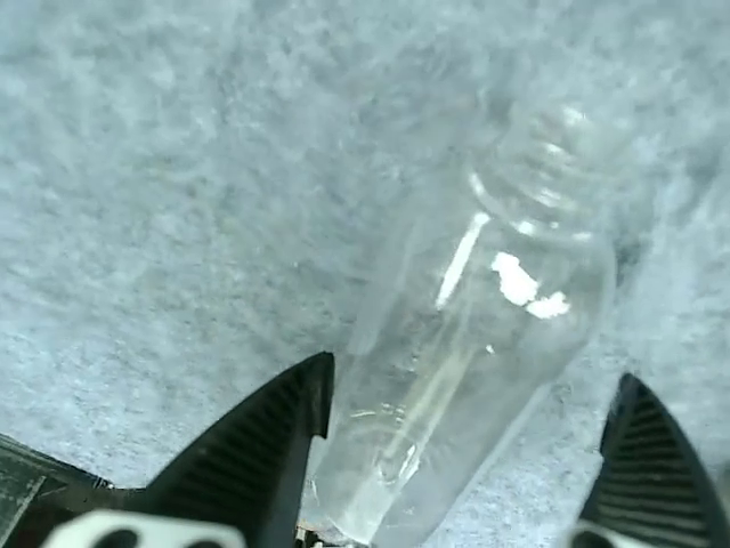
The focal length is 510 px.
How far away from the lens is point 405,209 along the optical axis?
4.39 inches

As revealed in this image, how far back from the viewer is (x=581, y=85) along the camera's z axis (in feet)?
0.296

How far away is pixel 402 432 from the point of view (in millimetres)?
153

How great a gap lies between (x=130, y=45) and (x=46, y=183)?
0.044m

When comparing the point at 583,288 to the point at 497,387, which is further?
the point at 497,387

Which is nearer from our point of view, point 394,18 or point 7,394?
point 394,18

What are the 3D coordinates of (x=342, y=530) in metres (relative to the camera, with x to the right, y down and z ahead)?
(-0.014, 0.104, 0.211)

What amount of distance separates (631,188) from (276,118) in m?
0.071

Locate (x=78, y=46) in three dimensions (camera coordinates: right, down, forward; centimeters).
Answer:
(-5.7, -4.4, 9.8)

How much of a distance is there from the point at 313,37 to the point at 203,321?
8.4 centimetres

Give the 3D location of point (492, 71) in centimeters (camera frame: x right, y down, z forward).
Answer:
(2.0, -3.6, 9.1)

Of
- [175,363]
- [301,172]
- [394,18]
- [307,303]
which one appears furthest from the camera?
[175,363]

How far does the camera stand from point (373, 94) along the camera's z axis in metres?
0.097

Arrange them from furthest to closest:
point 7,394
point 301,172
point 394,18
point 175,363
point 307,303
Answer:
point 7,394
point 175,363
point 307,303
point 301,172
point 394,18

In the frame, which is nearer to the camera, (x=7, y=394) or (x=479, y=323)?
(x=479, y=323)

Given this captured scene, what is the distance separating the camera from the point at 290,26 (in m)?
0.091

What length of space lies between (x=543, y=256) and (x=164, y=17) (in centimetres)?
8.9

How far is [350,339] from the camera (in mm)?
140

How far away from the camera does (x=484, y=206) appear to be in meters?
0.108

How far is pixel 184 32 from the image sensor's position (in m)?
0.094

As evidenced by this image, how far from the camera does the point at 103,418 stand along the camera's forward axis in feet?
0.608

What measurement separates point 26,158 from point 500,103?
104mm
